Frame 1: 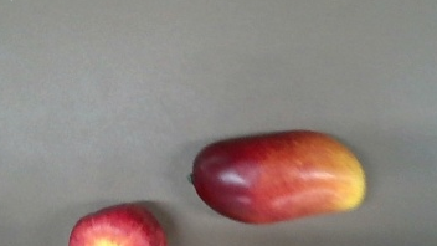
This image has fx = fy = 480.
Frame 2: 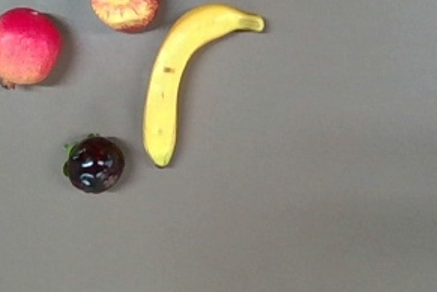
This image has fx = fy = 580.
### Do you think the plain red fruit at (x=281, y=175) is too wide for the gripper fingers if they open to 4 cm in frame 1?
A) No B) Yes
B) Yes

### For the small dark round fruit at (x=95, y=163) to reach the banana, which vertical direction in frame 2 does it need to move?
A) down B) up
B) up

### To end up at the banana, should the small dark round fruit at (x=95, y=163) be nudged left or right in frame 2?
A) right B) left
A) right

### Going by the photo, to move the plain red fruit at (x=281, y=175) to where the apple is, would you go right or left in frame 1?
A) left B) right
A) left

